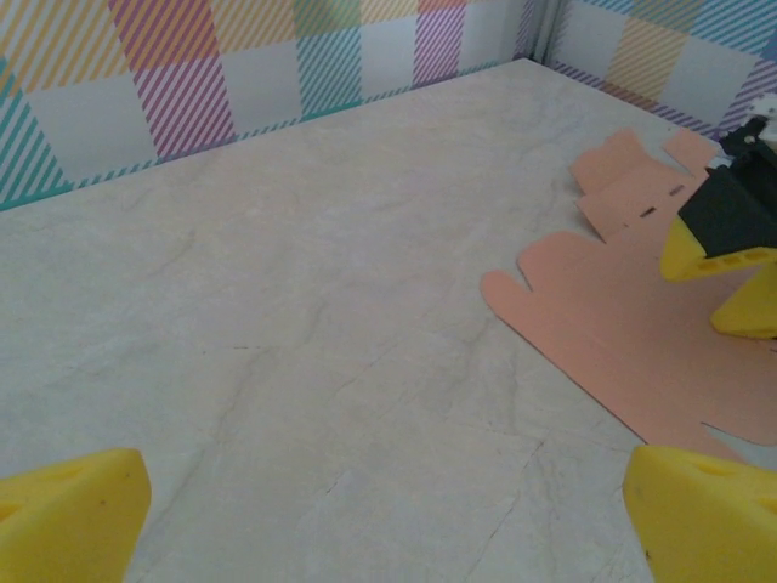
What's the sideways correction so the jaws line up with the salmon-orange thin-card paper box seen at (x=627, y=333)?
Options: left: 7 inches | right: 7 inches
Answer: right: 7 inches
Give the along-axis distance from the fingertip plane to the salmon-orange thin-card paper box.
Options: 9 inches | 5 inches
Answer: 9 inches
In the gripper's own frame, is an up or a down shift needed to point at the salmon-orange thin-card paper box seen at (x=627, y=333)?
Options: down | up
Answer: down
